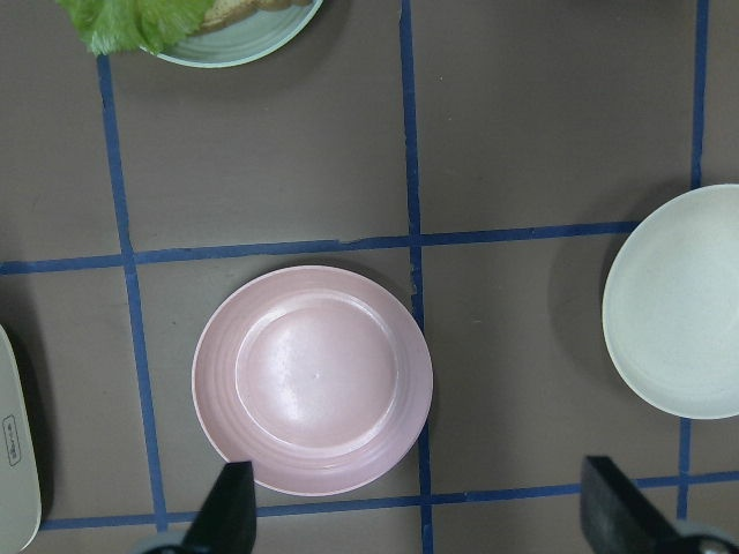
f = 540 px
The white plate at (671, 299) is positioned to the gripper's right.
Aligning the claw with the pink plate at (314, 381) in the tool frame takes 2.6 in to the left and 2.7 in down.
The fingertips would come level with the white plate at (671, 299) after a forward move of 12.3 in.
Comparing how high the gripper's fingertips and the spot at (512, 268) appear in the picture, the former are lower.
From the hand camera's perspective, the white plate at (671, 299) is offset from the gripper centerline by 0.2 in up.
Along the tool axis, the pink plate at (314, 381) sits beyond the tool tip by 12.1 in.
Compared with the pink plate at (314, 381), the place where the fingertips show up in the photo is lower.
